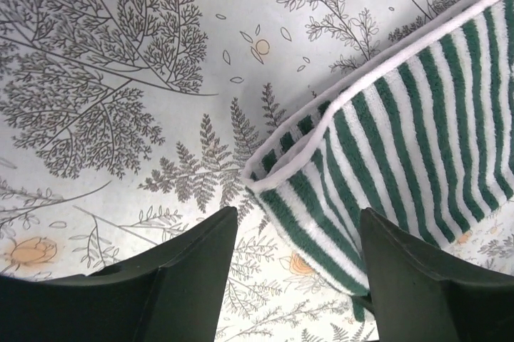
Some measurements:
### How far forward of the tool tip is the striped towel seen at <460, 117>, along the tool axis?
around 3.5 inches

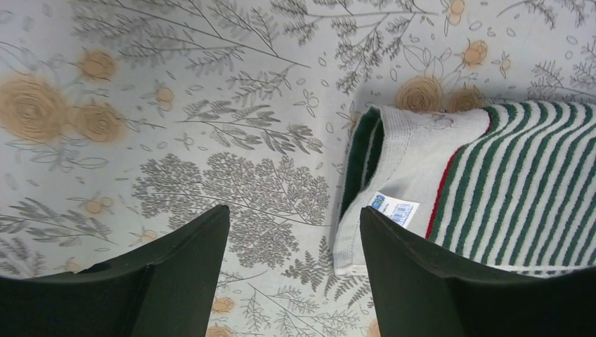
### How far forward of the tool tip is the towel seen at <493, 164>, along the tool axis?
around 3.6 inches

